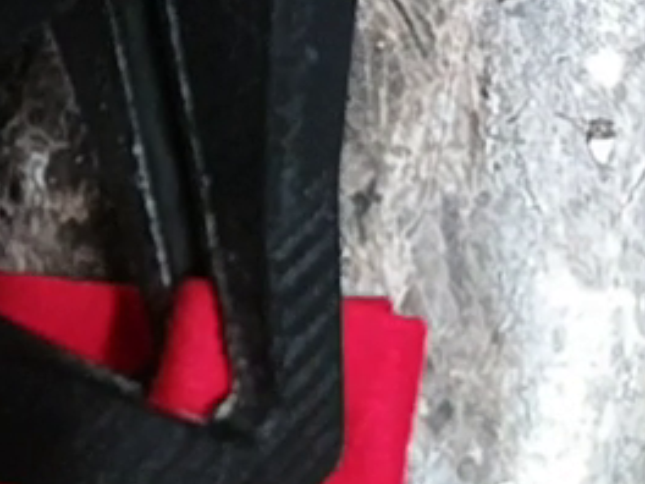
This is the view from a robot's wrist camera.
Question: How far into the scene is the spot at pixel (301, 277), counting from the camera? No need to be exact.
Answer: 72 mm

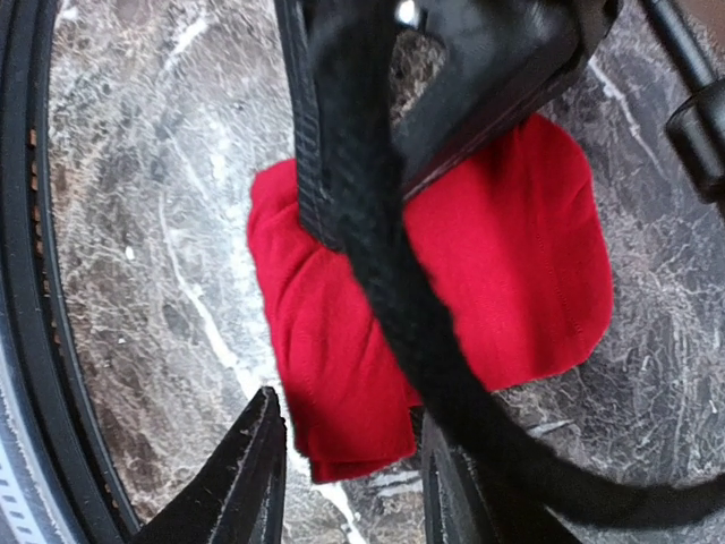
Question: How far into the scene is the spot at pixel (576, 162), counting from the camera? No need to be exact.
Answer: 96 mm

